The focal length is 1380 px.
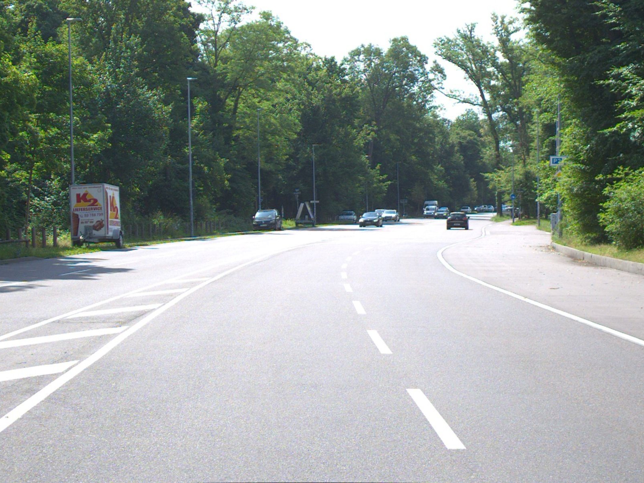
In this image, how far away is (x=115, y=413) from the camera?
10356 mm

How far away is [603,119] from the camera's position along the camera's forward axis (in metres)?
50.6

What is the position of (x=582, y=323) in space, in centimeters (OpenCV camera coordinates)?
(361, 113, 1919)

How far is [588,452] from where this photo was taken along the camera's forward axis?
29.4 ft

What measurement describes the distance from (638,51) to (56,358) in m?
38.0

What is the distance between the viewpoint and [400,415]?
34.6 ft

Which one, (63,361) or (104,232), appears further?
(104,232)

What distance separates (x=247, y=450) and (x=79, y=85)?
2139 inches

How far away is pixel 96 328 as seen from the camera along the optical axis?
17691mm

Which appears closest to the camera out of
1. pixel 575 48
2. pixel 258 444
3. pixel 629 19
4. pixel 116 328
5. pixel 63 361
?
pixel 258 444

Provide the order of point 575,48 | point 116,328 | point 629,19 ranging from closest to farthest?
point 116,328, point 629,19, point 575,48

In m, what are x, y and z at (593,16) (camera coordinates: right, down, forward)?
(9.97, -8.22, 50.82)

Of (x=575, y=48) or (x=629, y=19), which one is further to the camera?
(x=575, y=48)

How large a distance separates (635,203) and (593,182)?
9.01 meters

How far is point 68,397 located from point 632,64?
134ft

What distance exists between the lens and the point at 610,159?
51692mm

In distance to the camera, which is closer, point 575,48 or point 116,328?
point 116,328

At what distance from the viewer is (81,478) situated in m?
7.89

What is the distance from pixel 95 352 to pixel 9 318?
4.65 m

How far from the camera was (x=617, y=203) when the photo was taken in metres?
43.2

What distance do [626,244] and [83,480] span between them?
37.1 m

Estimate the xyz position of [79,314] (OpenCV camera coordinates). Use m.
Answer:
(-3.54, 1.06, 20.10)

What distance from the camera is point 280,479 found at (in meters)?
7.98
